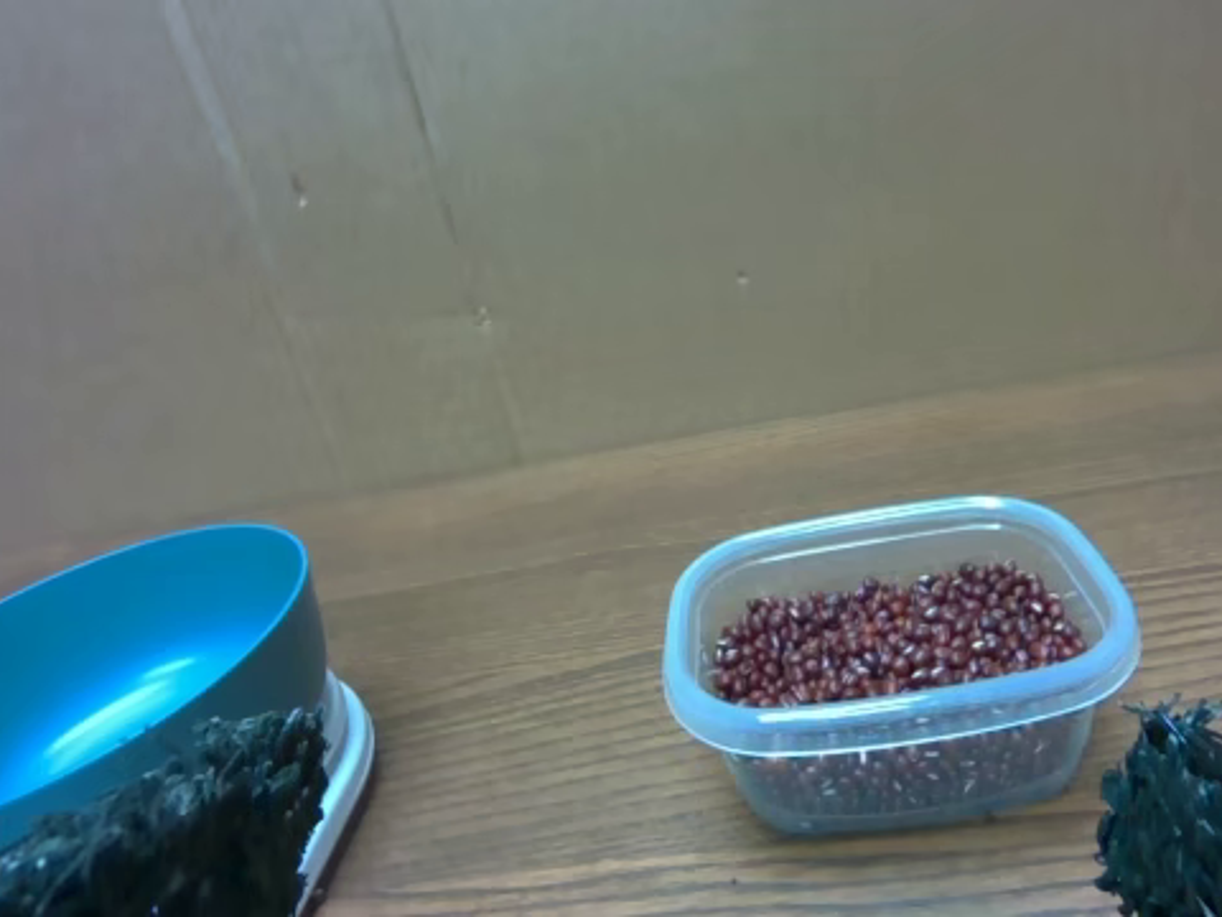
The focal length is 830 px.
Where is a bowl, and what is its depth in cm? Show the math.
Location: (930, 755)
Opposite edges: (669, 700), (1140, 632)
Size in pixels = √((1140 - 669)² + (700 - 632)²) = 476 px
True size ≈ 15.2 cm
Depth = focal length · true size / size in pixels = 830 · 15.2 / 476 = 26.5 cm
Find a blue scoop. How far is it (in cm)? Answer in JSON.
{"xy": [161, 638], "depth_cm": 38.2}
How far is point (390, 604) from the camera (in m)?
0.499
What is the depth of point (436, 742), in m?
0.379
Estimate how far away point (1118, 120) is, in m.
0.560
